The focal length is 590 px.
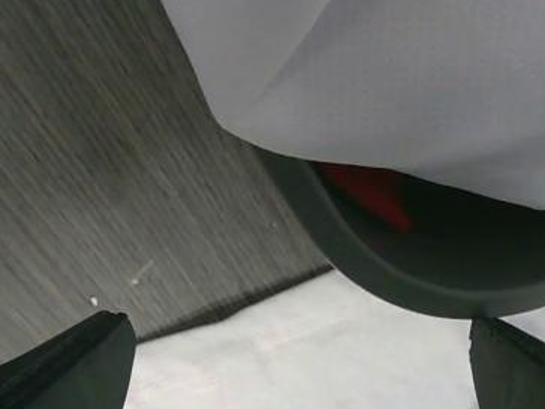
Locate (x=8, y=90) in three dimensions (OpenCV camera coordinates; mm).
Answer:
(-70, -30, 165)

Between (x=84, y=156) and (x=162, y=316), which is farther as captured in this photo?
(x=162, y=316)

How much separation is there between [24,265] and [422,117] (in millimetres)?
135

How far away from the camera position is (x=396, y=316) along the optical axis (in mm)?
215

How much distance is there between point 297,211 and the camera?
0.422ft

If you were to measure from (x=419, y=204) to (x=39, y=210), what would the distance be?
0.363ft

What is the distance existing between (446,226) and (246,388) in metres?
0.100

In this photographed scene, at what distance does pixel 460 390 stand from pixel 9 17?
0.672 ft

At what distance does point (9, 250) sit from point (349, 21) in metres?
0.138

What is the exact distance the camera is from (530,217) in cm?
15.7

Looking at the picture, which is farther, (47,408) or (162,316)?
(162,316)

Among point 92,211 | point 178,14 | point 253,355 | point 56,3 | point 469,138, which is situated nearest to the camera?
point 178,14

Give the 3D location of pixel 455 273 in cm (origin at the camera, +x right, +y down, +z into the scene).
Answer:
(4.6, 1.7, 14.5)

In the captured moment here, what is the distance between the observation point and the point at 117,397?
13.9 centimetres

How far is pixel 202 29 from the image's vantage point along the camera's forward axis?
82mm

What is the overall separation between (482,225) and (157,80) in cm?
10.0

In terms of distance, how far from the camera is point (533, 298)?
0.145m

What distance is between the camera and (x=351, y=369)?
21.9 centimetres

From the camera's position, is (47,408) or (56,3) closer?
(47,408)

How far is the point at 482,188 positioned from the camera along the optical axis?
5.20 inches

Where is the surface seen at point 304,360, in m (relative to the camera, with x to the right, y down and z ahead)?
(0.012, 0.058, 0.214)

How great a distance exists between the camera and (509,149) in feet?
0.361

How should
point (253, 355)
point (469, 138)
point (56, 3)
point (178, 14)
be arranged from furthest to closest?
point (253, 355) > point (56, 3) > point (469, 138) > point (178, 14)
